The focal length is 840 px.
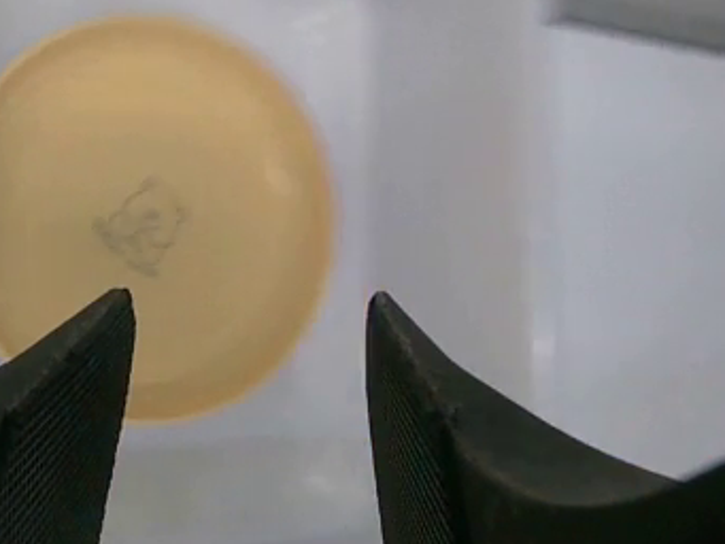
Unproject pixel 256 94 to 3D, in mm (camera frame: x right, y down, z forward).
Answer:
(-54, -90, 416)

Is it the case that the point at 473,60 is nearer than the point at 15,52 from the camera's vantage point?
No

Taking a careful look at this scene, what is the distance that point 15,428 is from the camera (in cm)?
8.4

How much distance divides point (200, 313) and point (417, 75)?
0.182m

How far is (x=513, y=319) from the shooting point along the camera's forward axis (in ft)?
1.376

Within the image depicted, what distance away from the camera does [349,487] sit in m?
0.483

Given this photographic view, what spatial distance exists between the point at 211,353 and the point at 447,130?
0.564ft

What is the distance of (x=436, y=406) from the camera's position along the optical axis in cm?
9.4

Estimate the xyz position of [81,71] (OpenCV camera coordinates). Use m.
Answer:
(-0.131, -0.093, 0.373)

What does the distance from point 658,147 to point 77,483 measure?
58.2cm

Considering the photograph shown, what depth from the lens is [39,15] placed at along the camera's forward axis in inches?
15.16

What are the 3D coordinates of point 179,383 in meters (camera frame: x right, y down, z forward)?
(-0.088, 0.054, 0.401)

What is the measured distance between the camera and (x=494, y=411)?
95 mm

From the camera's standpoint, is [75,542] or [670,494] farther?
[75,542]

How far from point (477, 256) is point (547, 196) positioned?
0.050 meters

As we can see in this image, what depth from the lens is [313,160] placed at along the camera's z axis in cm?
43.0

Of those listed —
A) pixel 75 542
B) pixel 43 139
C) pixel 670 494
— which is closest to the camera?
pixel 670 494

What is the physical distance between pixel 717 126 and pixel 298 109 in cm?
37.7

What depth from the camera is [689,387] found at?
63.6 centimetres

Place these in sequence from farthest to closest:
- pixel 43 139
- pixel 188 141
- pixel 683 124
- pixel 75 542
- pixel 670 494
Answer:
pixel 683 124
pixel 188 141
pixel 43 139
pixel 75 542
pixel 670 494

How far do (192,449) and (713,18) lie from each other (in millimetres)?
517

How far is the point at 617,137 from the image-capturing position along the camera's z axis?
59.8cm

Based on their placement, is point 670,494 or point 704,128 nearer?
point 670,494
